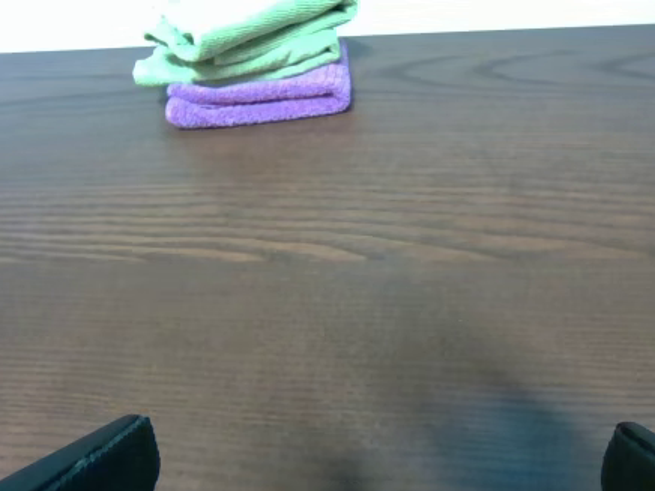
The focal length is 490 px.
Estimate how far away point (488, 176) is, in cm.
33.7
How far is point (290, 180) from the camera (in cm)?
34.8
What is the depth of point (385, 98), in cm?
42.8
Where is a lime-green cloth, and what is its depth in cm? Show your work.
Position in the image: (254, 39)
Edge pixels: (156, 42), (337, 42)
Size in the image = 337 − 156 = 181 px
Physical size ≈ 15.0 cm
Distance = focal length × physical size ÷ size in the image = 490 × 15.0 ÷ 181 = 40.6 cm
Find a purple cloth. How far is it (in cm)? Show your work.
Position in the image: (310, 95)
Edge pixels: (167, 120), (350, 75)
Size in the image = √((350 − 167)² + (120 − 75)²) = 188 px
Physical size ≈ 15.6 cm
Distance = focal length × physical size ÷ size in the image = 490 × 15.6 ÷ 188 = 40.7 cm
